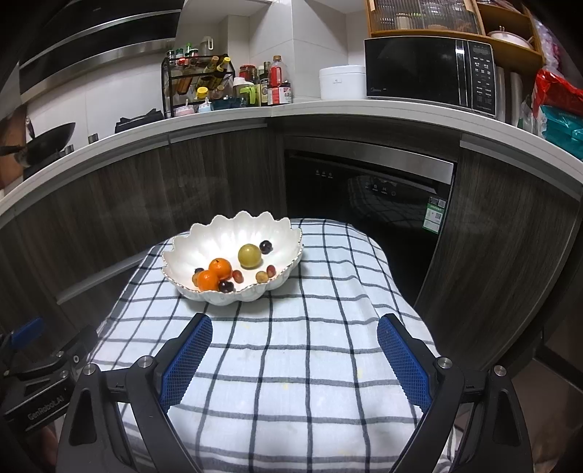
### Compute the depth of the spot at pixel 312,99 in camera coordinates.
~84.6 cm

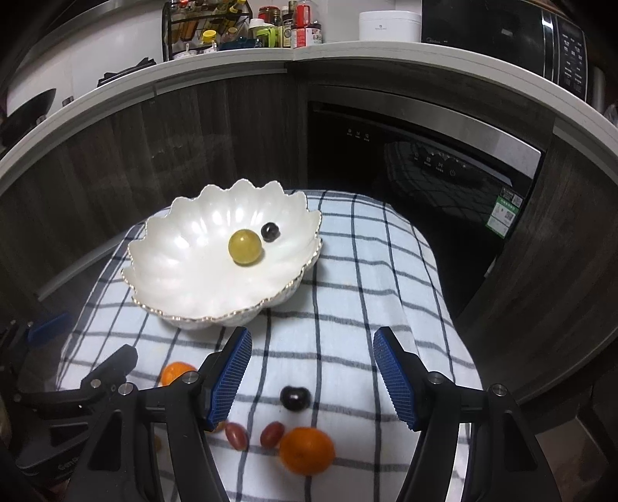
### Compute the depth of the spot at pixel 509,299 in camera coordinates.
~35.0 cm

